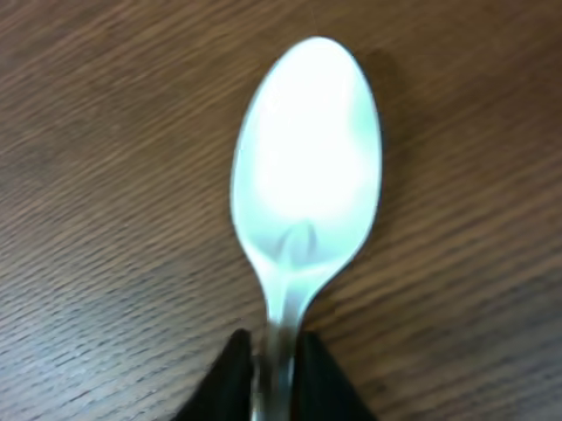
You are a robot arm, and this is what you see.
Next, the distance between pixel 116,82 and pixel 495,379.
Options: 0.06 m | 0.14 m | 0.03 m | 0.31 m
0.14 m
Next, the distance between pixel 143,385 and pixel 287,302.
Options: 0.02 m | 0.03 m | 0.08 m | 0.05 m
0.05 m
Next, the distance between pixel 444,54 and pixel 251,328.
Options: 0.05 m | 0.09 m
0.09 m
